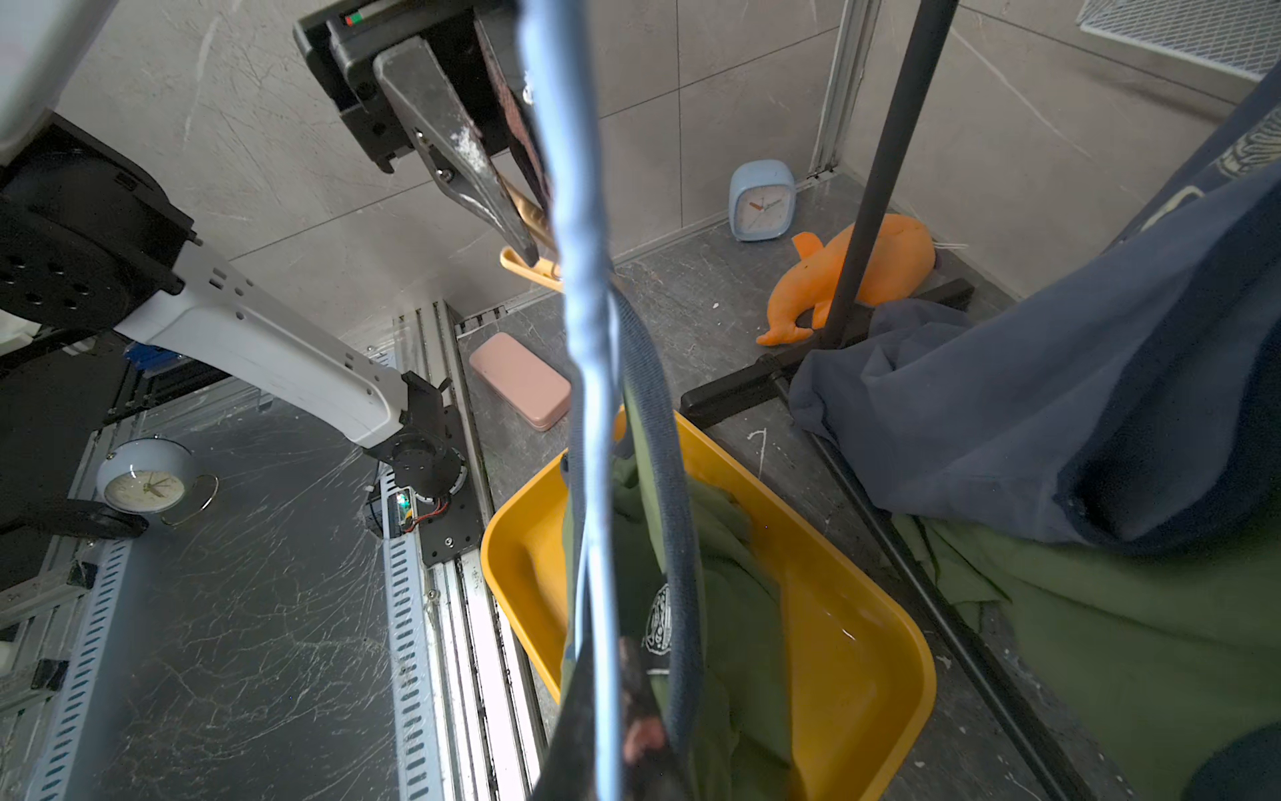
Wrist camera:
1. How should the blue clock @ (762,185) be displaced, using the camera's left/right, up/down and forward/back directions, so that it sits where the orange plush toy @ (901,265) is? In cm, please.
right by 13, down by 14, back by 10
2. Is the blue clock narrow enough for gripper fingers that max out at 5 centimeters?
No.
